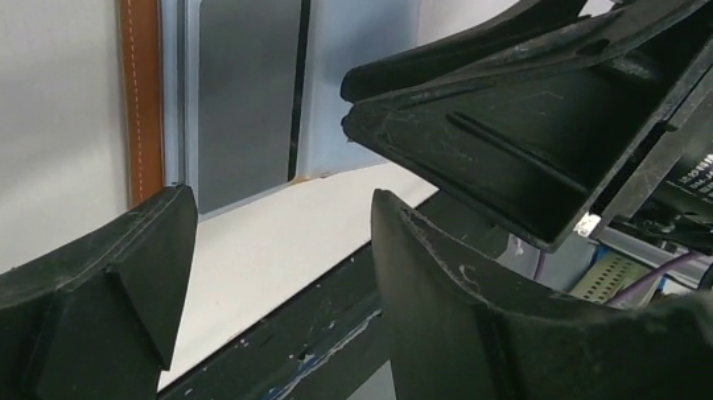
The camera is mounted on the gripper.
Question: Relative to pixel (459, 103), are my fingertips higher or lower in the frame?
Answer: Lower.

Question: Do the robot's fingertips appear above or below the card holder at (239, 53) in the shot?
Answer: Below.

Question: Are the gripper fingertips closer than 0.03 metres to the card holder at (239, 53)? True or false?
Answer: False.

